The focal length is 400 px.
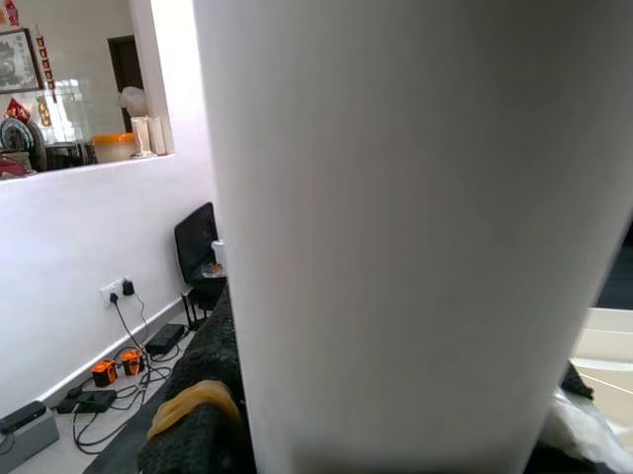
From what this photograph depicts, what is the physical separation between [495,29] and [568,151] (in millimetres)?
16

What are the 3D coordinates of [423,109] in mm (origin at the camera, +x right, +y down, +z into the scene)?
(12, -14, 44)

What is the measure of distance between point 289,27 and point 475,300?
0.125 feet

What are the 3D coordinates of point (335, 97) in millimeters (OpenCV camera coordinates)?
(2, -15, 45)

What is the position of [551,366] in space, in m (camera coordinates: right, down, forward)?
(0.031, 0.018, 0.054)

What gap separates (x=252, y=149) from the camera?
0.164 ft

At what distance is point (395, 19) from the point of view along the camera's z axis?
44mm

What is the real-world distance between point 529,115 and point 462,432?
0.132 feet

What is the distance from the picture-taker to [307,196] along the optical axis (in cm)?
4.9

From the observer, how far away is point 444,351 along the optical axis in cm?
4.8

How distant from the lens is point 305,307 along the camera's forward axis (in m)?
0.051

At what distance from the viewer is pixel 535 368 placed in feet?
0.170

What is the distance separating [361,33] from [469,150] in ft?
0.058

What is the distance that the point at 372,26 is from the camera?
44 mm

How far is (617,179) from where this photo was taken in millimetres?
47

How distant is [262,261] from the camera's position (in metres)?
0.055
